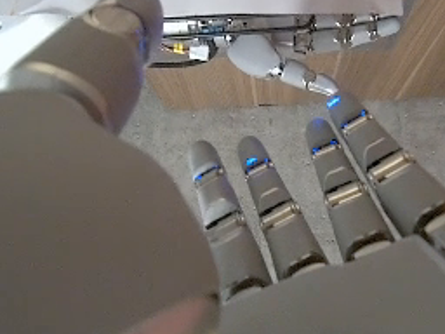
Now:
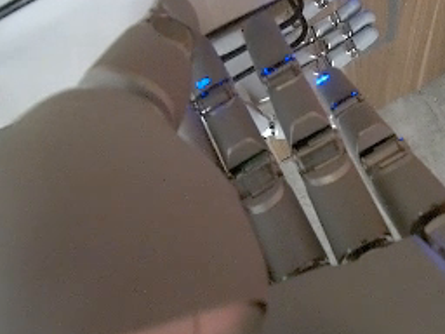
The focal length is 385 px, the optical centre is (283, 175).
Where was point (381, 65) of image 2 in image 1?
[372, 65]
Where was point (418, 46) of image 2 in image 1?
[408, 64]
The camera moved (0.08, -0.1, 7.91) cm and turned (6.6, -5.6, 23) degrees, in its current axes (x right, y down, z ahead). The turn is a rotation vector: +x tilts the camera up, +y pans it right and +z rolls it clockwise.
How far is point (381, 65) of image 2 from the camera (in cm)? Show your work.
Same point in image 1: (372, 65)
Lens distortion: small, but non-square pixels can throw off triangulation
Estimated depth ~ 67.4 cm
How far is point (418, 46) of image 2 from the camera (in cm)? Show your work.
Same point in image 1: (408, 64)
Lens distortion: small, but non-square pixels can throw off triangulation
Estimated depth ~ 67.3 cm
